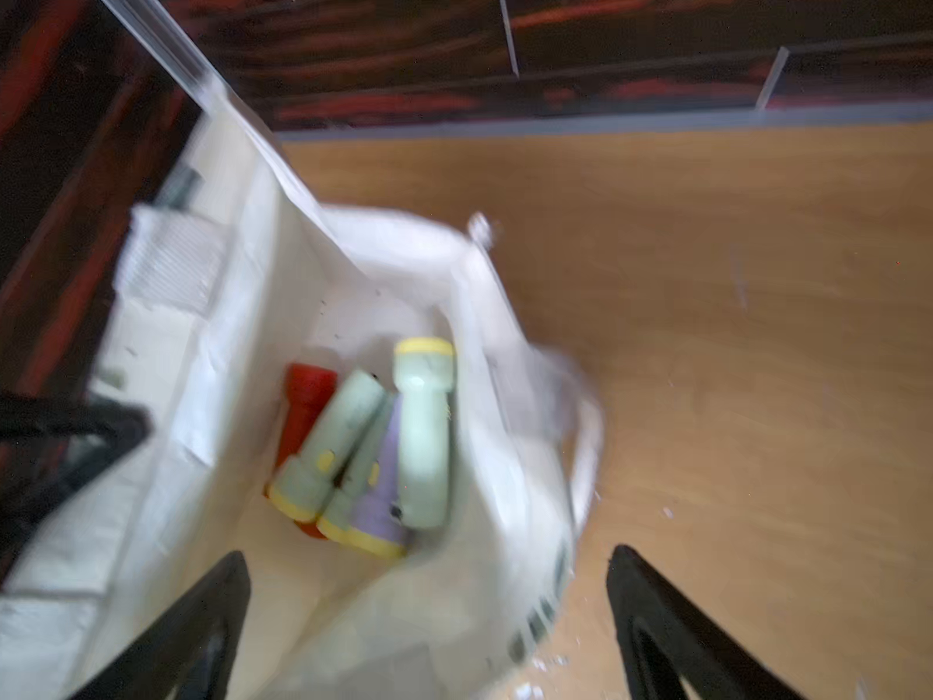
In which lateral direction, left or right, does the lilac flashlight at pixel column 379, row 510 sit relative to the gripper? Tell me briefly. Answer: Confirmed: left.
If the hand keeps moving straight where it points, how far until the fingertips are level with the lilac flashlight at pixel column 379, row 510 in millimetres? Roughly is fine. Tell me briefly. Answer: Close to 144 mm.
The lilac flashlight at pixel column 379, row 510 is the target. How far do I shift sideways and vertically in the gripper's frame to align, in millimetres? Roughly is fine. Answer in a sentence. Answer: The gripper should go 31 mm to the left and 137 mm down.
